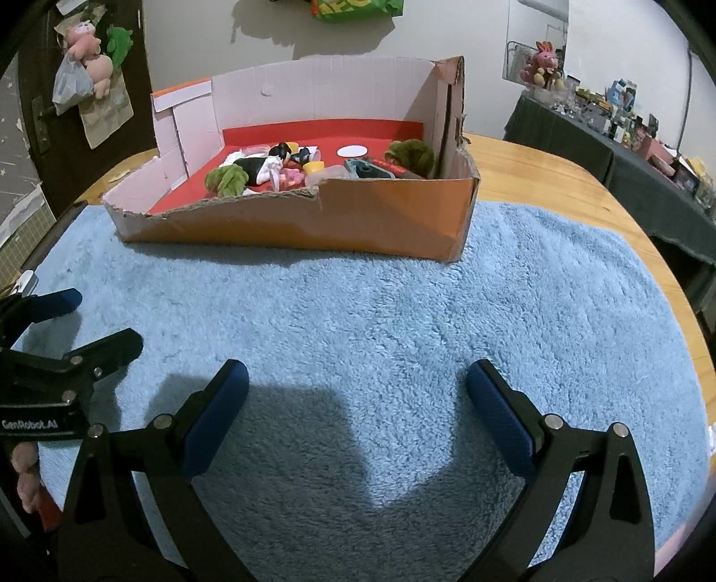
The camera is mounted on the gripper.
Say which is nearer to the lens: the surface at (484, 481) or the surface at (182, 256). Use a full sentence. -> Comparing the surface at (484, 481) and the surface at (182, 256), the smaller distance from the camera belongs to the surface at (484, 481).
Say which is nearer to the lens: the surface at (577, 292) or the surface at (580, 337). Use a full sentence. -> Comparing the surface at (577, 292) and the surface at (580, 337), the smaller distance from the camera belongs to the surface at (580, 337).
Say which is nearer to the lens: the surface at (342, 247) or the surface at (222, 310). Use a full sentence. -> Comparing the surface at (342, 247) and the surface at (222, 310), the smaller distance from the camera belongs to the surface at (222, 310).
